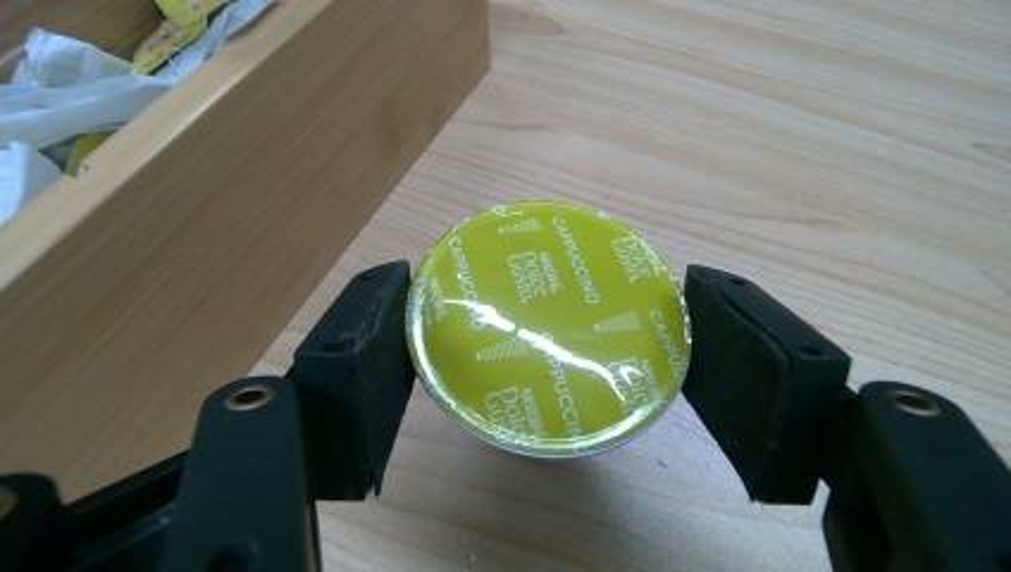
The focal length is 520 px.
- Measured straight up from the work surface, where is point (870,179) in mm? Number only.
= 0
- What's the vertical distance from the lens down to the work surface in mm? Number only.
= 149
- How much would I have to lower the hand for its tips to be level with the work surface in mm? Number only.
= 48
